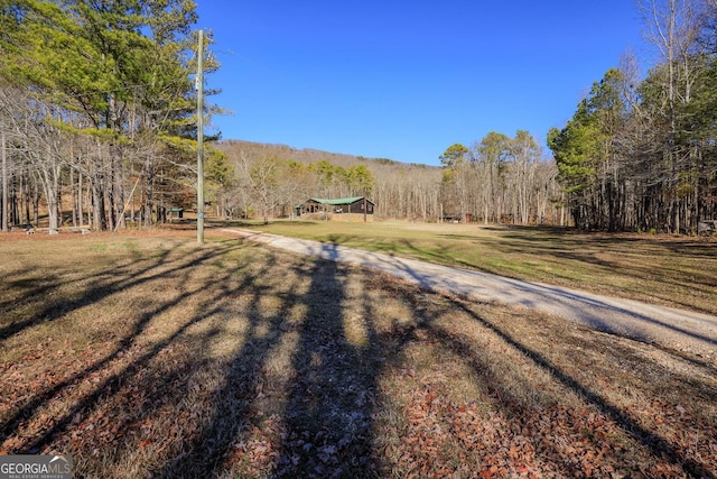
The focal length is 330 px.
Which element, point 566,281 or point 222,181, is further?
point 222,181

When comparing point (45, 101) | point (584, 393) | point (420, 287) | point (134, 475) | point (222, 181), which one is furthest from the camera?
point (222, 181)

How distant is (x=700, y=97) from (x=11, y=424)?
28.0m

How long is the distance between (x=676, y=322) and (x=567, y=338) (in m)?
2.71

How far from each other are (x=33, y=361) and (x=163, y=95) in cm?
1967

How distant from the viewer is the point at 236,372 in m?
3.62

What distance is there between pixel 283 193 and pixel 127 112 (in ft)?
111

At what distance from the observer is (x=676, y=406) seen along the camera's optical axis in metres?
3.23

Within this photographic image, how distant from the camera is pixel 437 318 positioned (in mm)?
5727

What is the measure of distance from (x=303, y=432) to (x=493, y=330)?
3.59 m

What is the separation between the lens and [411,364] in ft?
13.1

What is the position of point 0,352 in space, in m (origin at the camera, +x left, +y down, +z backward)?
(4.09, 1.29, -3.76)

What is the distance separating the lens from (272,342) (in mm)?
4445

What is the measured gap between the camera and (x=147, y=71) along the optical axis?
18.0 metres

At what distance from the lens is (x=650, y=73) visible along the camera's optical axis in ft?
78.3

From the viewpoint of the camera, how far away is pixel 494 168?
63.5 meters

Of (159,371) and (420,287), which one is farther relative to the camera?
(420,287)

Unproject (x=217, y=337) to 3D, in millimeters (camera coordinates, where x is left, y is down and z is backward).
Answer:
(1937, 1343, -4531)

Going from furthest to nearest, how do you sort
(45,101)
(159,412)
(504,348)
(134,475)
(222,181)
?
(222,181) → (45,101) → (504,348) → (159,412) → (134,475)

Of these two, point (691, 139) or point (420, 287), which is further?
point (691, 139)

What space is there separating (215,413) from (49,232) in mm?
21658

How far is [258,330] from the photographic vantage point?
15.9 ft

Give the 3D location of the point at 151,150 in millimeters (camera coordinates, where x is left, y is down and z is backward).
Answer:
(11678, -5000, -18578)
